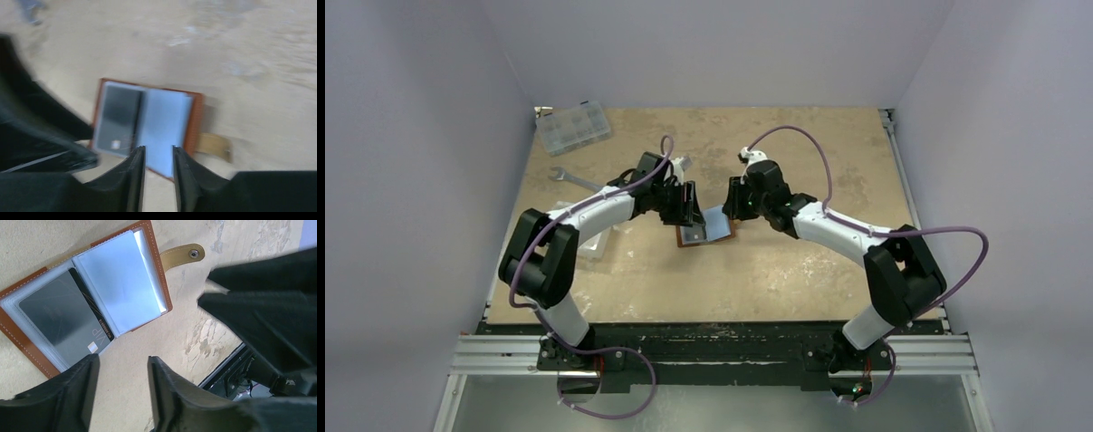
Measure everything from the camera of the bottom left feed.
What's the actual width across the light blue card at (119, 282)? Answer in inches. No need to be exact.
roughly 2 in
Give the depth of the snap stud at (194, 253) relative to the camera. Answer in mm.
roughly 211 mm
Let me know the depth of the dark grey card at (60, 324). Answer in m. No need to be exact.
roughly 0.16 m
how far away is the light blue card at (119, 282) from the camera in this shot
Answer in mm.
roughly 185 mm
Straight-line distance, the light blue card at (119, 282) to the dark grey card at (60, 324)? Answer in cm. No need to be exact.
roughly 7 cm
